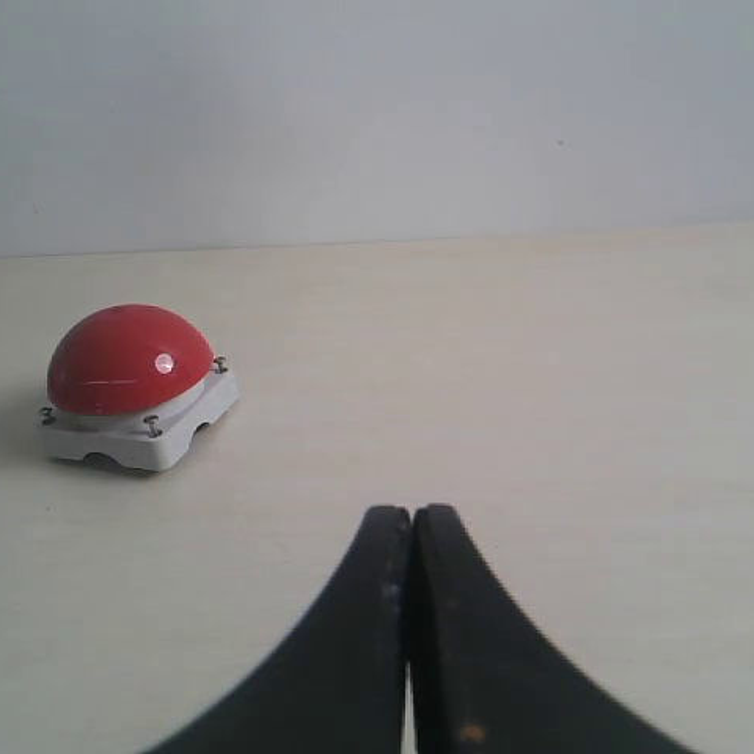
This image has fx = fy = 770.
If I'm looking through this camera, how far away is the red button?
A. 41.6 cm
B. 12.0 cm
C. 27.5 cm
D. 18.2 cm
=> A
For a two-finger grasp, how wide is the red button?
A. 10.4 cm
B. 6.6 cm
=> A
